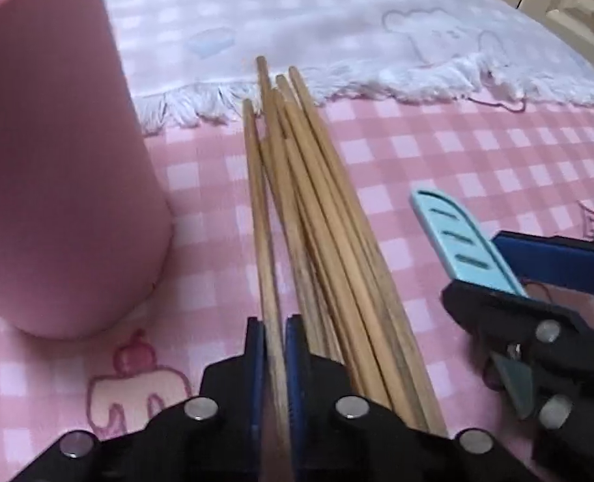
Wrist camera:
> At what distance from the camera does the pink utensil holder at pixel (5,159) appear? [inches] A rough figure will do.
I'd say 2 inches.
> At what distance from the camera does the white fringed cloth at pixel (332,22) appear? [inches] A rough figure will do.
I'd say 8 inches.
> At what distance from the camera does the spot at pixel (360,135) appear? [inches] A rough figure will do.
I'd say 7 inches.
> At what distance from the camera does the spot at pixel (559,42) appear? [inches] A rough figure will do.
I'd say 10 inches.
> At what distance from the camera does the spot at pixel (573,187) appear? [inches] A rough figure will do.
I'd say 7 inches.
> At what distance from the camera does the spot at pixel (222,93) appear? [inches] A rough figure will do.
I'd say 7 inches.
